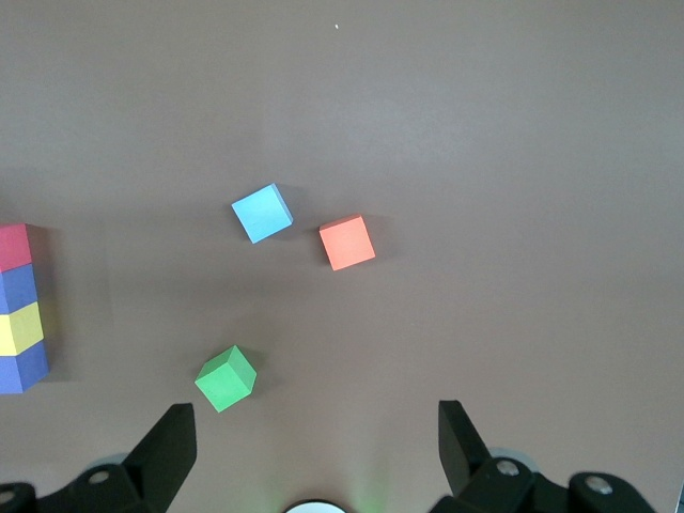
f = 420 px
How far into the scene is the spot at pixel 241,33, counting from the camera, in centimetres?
56.0 centimetres
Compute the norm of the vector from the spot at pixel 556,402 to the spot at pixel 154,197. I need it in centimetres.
73.7 centimetres
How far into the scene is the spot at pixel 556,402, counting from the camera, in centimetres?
71.1 centimetres
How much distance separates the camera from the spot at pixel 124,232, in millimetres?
611 millimetres
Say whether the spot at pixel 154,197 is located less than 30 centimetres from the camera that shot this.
nope
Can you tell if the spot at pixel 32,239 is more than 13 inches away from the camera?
yep
